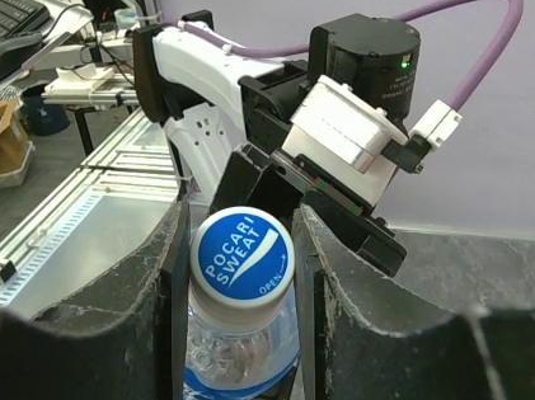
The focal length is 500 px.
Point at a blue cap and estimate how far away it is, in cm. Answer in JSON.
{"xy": [231, 268], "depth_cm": 9.6}
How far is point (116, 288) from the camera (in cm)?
8.4
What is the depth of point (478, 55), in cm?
71.1
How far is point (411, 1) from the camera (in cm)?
70.2
